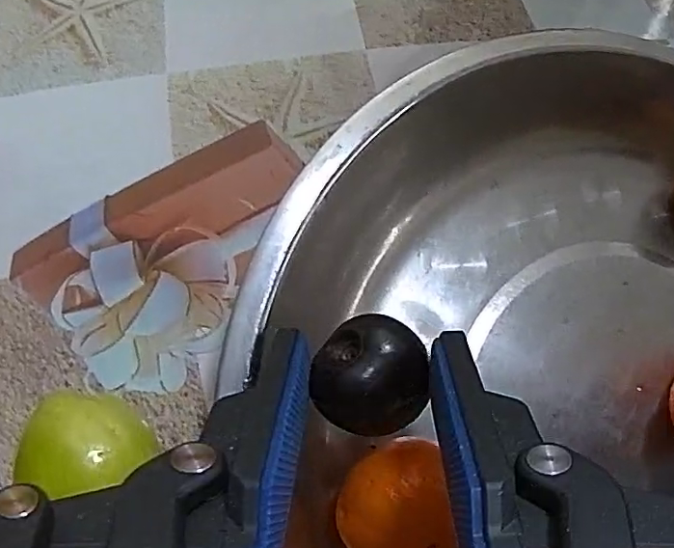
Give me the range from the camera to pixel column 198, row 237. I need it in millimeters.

approx. 169 mm

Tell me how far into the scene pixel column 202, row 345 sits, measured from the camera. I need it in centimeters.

approx. 16.2 cm

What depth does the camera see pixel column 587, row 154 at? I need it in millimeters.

approx. 185 mm

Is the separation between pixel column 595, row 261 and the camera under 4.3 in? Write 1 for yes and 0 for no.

0

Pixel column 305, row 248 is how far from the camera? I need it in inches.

approx. 5.6 in

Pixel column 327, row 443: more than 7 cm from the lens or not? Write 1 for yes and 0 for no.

1

